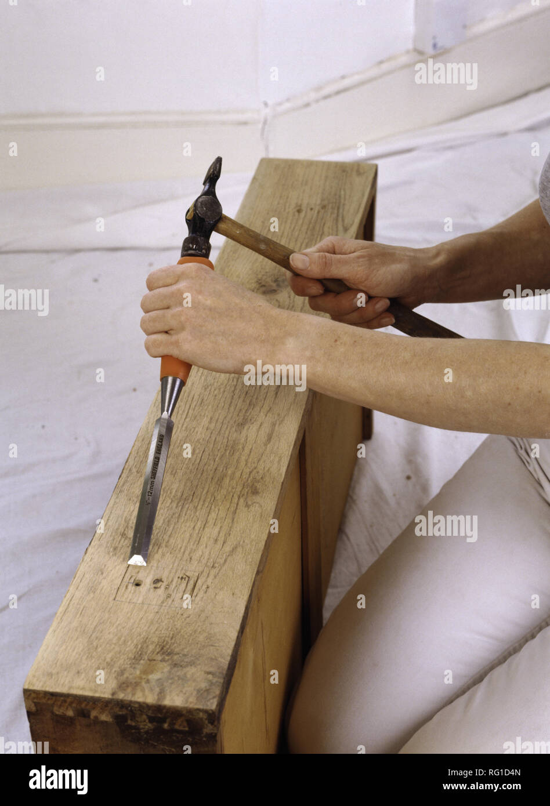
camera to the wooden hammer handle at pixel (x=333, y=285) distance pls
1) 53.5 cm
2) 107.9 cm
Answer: 2) 107.9 cm
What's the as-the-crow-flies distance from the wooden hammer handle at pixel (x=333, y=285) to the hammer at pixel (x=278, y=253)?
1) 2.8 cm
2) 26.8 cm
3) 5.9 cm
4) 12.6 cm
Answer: 3) 5.9 cm
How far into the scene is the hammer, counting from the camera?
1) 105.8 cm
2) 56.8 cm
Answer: 1) 105.8 cm
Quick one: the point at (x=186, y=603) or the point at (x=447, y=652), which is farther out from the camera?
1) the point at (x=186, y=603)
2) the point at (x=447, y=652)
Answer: 2) the point at (x=447, y=652)
